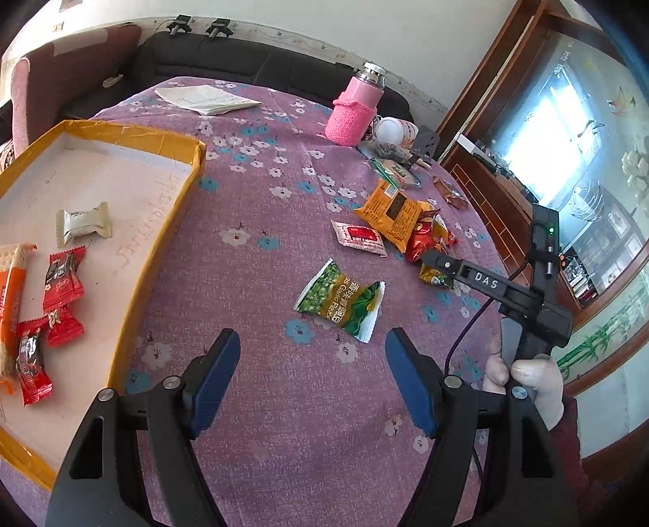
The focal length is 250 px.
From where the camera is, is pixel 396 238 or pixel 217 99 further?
pixel 217 99

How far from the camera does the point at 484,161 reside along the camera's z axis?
3.379 ft

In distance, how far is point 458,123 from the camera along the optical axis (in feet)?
4.188

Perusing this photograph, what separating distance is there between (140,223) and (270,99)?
49.3 centimetres

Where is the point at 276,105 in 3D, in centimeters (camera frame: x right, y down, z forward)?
(-8.2, -37.1, 49.0)

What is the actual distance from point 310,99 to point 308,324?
1.406 metres

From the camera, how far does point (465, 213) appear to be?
50.3 cm

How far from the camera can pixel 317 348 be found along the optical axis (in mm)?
183

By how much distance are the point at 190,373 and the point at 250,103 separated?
510 millimetres

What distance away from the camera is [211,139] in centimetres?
30.0

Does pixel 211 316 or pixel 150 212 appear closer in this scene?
pixel 211 316

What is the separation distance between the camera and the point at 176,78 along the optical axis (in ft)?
1.412

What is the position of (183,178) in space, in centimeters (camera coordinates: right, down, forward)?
(-13.8, -9.3, 23.1)

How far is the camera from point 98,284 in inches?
5.20

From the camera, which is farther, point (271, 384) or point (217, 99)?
point (217, 99)

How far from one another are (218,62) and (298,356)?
1498 mm

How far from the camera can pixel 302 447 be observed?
12.9 cm

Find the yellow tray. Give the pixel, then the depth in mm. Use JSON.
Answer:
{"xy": [162, 239], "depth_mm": 142}
